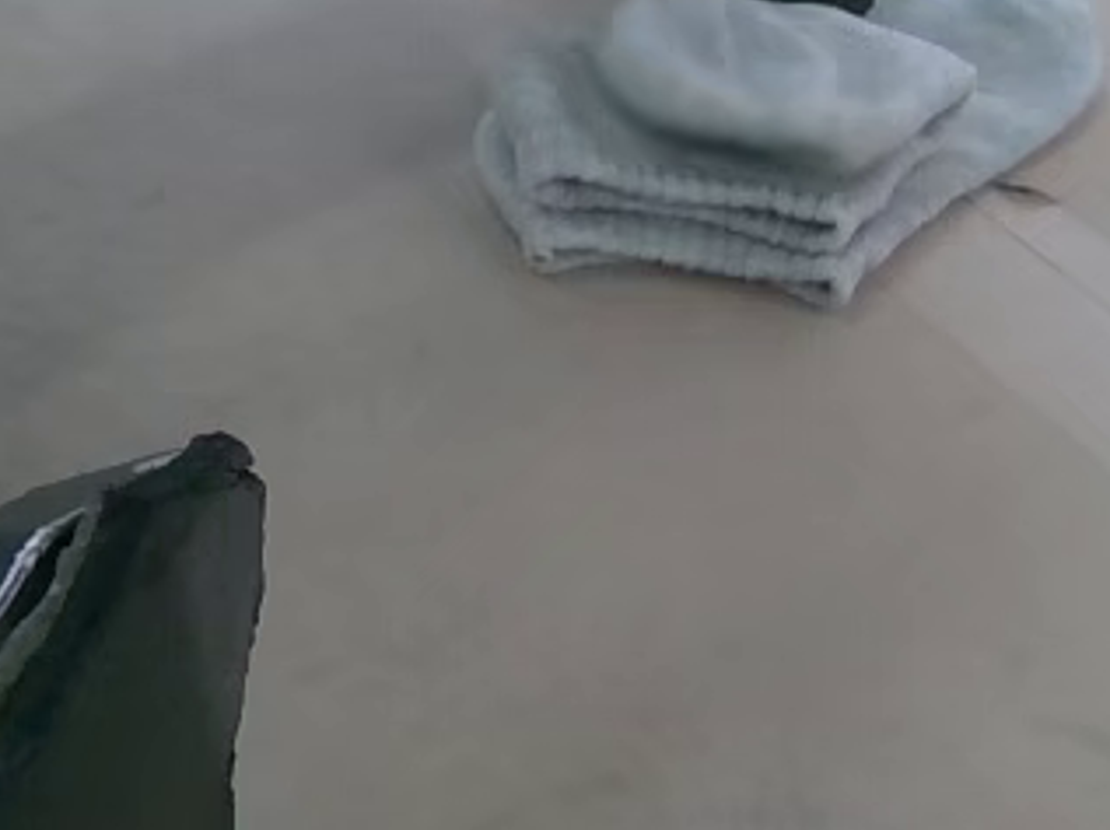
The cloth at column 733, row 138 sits 27.8 cm from the camera.
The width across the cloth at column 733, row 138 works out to 6.6 cm.
